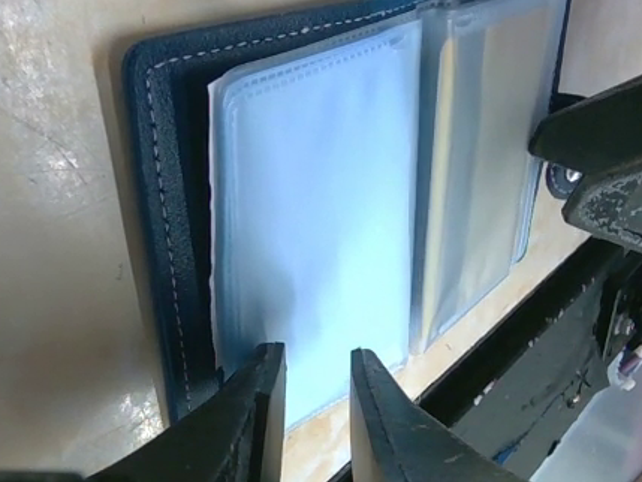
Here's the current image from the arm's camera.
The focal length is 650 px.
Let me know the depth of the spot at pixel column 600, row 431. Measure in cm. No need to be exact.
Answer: 49 cm
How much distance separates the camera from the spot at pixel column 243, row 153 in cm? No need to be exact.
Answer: 12 cm
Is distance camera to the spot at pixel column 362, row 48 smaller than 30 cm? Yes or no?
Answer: yes
